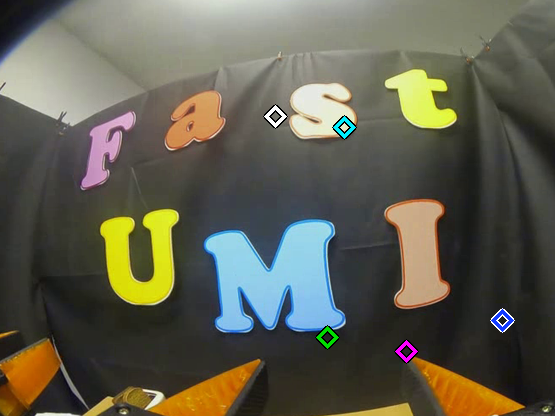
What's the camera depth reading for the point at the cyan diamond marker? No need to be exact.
719 mm
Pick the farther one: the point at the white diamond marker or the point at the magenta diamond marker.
the point at the white diamond marker
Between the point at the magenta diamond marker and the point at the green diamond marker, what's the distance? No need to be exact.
214 mm
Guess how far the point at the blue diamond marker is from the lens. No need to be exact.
452 mm
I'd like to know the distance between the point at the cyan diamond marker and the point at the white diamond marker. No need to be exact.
208 mm
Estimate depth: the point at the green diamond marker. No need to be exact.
585 mm
